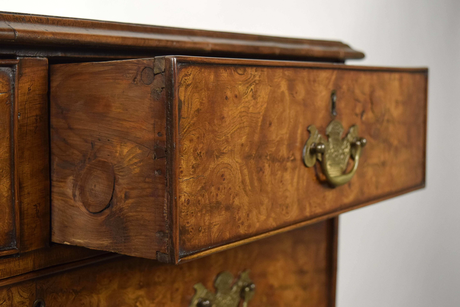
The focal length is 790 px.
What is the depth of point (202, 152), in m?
0.709
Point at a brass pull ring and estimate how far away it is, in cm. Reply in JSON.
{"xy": [334, 151], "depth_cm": 87.3}
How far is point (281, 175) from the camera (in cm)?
80.3
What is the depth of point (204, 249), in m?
0.720
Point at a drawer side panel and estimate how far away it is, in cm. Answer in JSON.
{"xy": [109, 157], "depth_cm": 71.3}
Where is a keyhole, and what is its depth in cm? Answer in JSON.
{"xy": [333, 103], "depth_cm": 86.9}
